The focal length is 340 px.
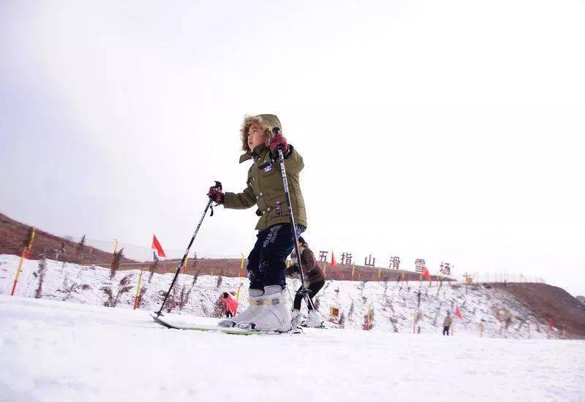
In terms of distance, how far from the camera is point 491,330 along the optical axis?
21.1 m

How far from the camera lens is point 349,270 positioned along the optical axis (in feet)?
97.5

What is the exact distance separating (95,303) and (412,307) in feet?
54.7

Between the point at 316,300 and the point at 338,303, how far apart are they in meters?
1.90

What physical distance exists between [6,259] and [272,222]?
12.1 meters

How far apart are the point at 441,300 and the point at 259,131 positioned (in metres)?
23.2

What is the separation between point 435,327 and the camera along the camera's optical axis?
18.4 m

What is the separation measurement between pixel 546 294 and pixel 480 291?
12.0 m

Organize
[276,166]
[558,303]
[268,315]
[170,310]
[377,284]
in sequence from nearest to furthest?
[268,315], [276,166], [170,310], [377,284], [558,303]

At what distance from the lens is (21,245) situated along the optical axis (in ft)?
41.9

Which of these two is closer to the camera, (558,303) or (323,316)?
(323,316)

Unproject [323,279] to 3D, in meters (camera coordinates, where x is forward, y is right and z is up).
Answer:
(5.26, 0.48, -1.22)

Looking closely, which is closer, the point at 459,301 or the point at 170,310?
the point at 170,310

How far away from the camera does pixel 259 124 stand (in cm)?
354

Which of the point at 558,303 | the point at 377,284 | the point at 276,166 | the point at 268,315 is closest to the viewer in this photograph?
the point at 268,315

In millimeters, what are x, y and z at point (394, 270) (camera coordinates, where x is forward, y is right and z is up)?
(36469, 10951, -7497)

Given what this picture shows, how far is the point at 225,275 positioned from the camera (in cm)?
1688

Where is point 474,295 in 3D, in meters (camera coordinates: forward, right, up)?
(27.02, 14.45, -7.53)

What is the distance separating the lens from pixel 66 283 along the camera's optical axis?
10727 mm

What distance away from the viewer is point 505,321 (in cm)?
2358

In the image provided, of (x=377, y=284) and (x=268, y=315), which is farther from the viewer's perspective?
(x=377, y=284)

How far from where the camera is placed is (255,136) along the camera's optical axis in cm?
360

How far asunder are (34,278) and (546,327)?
3206 cm
